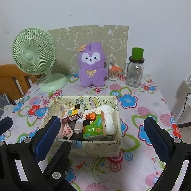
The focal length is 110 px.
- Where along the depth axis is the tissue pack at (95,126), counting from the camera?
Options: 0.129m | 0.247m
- 0.247m
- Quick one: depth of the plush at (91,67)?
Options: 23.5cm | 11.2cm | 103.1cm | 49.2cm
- 49.2cm
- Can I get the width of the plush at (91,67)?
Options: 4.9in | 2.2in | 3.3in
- 4.9in
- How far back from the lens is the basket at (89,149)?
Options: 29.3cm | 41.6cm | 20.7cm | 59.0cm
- 20.7cm
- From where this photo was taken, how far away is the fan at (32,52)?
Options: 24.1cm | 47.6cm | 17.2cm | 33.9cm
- 33.9cm
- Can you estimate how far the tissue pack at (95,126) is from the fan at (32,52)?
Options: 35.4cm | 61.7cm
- 35.4cm
